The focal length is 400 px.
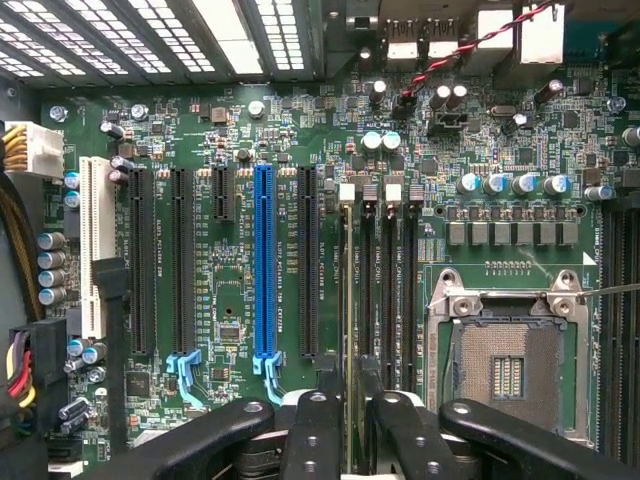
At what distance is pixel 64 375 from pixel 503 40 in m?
0.25

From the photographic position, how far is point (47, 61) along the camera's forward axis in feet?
0.55

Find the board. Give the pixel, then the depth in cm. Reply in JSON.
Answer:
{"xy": [225, 290], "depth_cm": 19.6}

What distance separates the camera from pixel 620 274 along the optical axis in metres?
0.18

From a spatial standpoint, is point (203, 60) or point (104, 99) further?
point (104, 99)

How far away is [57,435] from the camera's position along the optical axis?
0.20 metres

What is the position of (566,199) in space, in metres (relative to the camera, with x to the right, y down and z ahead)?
(0.119, -0.022, 0.187)

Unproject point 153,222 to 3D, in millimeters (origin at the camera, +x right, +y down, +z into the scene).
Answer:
(-83, -11, 197)

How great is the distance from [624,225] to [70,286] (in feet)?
0.90

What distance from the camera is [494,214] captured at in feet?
0.62

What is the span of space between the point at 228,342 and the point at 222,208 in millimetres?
67

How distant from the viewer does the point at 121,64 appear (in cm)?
17.3

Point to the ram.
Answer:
(347,300)

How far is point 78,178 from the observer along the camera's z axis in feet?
0.62

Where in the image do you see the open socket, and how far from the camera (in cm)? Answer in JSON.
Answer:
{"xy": [504, 376], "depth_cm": 19.0}

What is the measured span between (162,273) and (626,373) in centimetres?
23.1

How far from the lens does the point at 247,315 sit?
0.20 meters

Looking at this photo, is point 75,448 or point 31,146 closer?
point 31,146

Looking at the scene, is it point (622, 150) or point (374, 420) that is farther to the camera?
point (622, 150)

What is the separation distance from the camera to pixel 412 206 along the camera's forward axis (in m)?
0.18
